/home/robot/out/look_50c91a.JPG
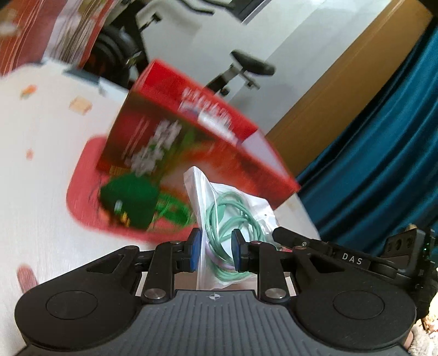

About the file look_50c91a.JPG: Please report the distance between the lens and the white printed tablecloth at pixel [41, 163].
The depth is 181 mm.

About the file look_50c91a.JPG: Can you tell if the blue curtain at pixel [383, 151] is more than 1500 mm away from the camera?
No.

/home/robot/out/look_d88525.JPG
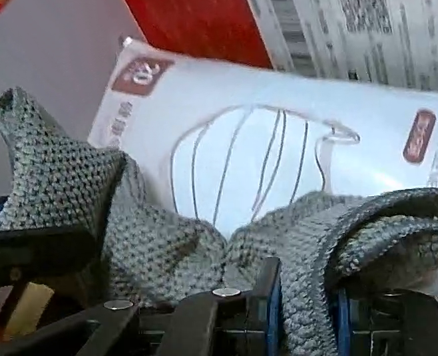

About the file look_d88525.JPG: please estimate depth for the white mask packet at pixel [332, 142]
Maybe 212 mm.

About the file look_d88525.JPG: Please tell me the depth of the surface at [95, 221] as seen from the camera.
191 mm, roughly.

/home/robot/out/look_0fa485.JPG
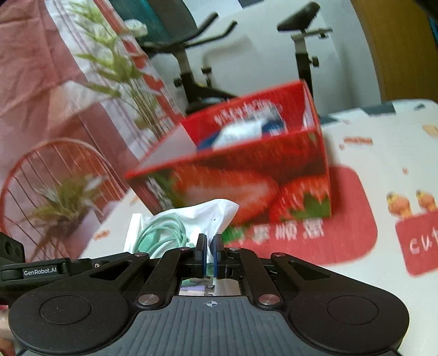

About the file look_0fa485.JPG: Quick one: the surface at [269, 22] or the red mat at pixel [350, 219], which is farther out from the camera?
The surface at [269, 22] is the more distant one.

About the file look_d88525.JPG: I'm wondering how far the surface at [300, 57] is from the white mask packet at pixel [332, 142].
roughly 81 mm

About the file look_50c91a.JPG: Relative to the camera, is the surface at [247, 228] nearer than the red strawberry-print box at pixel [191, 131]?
Yes.

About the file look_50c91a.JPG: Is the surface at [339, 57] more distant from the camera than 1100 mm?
No.

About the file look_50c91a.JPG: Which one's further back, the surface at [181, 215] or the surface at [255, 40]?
The surface at [255, 40], by depth.

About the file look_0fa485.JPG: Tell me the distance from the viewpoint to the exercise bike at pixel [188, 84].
Maybe 964 mm.

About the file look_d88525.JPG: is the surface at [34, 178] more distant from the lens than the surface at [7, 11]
No.

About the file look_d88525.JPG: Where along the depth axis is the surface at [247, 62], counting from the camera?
299 mm.

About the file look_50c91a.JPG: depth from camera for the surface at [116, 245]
198 mm from the camera.

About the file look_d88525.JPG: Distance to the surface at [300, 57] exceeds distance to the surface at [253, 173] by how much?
53 mm.

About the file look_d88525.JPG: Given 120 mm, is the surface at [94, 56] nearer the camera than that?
No.

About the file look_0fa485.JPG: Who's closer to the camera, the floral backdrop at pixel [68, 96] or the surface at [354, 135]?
Going with the surface at [354, 135].

